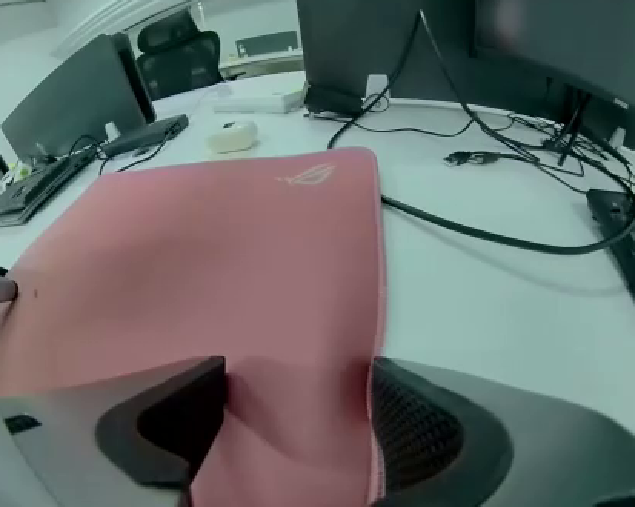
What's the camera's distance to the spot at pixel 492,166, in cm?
Approx. 21.9 cm
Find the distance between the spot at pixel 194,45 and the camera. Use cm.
Approx. 74.4 cm
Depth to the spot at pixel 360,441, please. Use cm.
Approx. 8.4 cm
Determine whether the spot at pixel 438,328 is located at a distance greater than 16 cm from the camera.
No
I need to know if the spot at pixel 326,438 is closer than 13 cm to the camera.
Yes
